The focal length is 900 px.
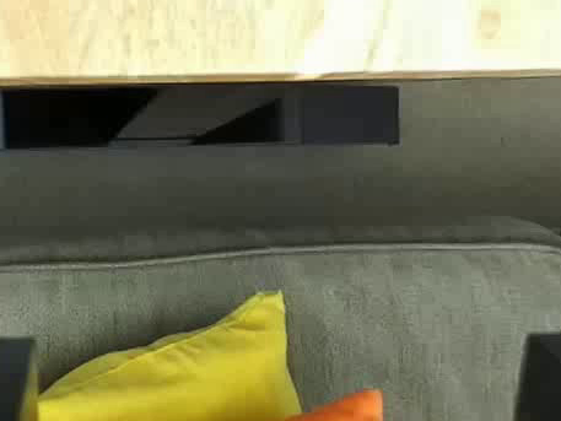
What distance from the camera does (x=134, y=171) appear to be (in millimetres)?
889

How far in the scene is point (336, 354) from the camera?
0.71 metres

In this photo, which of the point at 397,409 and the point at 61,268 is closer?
the point at 61,268

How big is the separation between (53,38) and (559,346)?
295 mm

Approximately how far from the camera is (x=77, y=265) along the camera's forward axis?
630 millimetres

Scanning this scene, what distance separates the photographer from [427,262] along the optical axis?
727mm

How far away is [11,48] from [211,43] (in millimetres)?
91

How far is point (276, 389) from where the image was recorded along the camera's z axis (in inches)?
24.13

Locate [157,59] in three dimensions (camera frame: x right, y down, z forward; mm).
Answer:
(-56, -69, 410)

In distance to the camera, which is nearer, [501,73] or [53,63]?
[53,63]

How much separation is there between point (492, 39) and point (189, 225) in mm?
496

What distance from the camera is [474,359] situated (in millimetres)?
742

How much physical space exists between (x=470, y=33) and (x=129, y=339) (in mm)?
321

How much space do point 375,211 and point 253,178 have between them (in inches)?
5.31

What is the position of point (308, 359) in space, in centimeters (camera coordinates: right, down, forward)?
(2.0, 11.4, 70.1)

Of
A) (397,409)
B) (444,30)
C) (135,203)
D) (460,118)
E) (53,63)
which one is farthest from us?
(460,118)

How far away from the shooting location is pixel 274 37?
42.5cm

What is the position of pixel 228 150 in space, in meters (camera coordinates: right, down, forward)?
(-0.054, -0.061, 0.919)

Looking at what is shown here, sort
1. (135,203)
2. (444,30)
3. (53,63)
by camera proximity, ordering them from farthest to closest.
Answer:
(135,203)
(444,30)
(53,63)

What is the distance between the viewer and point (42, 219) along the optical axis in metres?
0.86

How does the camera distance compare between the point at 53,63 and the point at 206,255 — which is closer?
the point at 53,63

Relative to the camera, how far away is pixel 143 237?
0.67m
